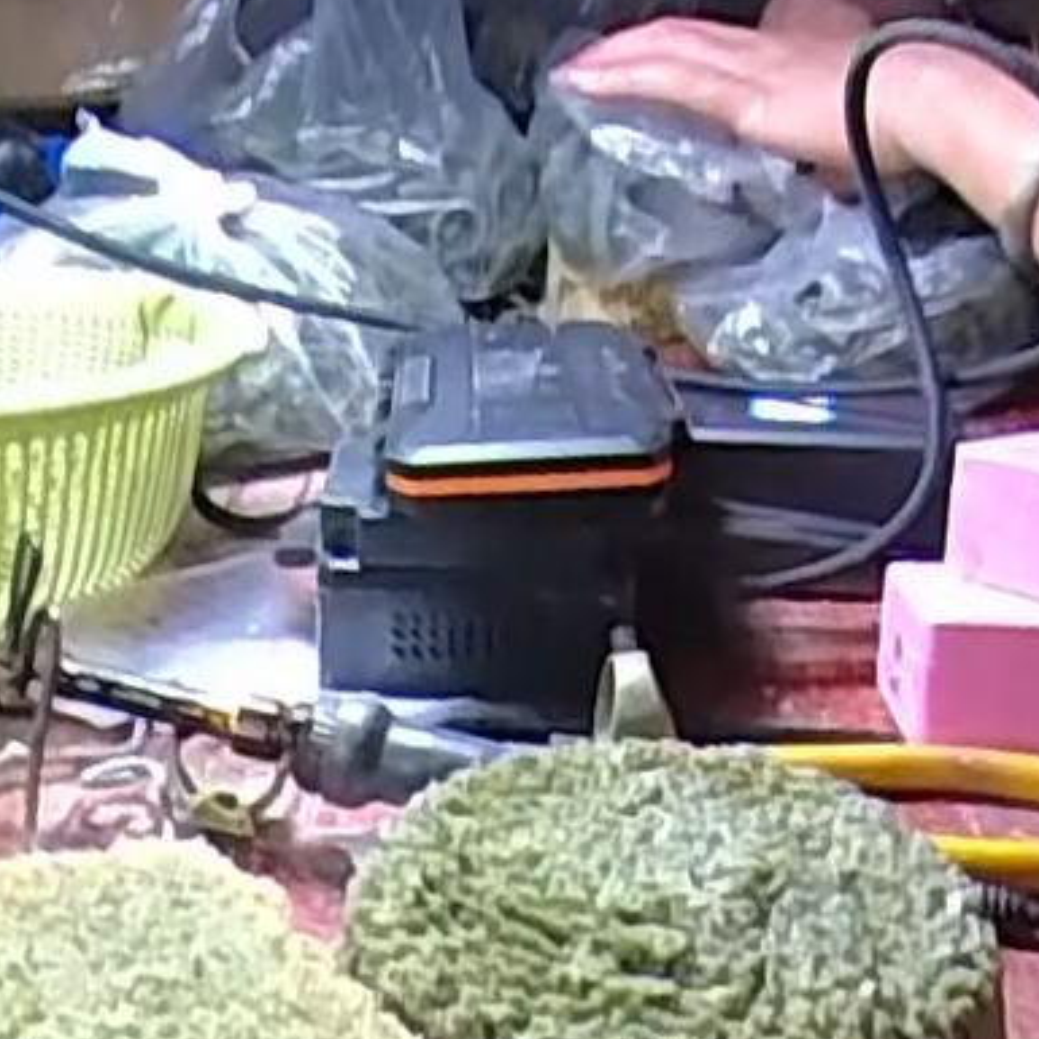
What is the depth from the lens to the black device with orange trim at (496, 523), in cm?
44.8
